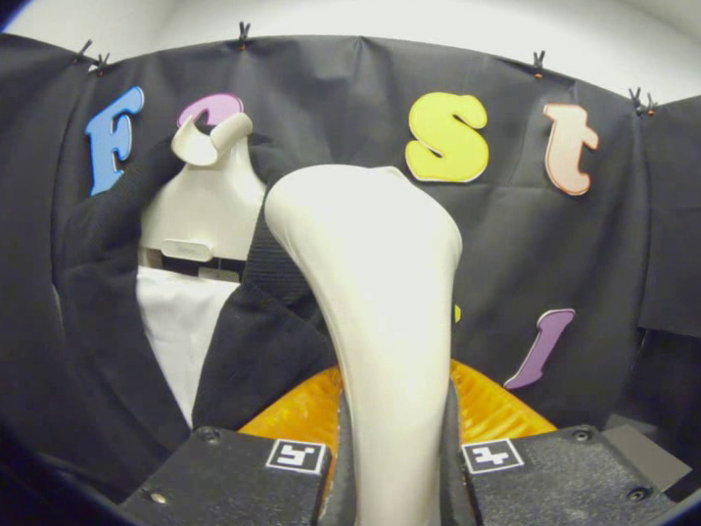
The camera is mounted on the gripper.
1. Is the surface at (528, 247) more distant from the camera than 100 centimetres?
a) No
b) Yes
a
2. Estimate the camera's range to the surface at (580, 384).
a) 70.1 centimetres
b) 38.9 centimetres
a
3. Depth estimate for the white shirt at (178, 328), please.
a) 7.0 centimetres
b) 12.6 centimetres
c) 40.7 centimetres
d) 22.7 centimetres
d
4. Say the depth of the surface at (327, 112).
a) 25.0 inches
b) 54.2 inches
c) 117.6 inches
a
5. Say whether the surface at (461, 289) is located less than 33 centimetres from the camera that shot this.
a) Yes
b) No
b
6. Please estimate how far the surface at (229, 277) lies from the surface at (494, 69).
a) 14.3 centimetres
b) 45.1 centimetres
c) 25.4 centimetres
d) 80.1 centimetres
d
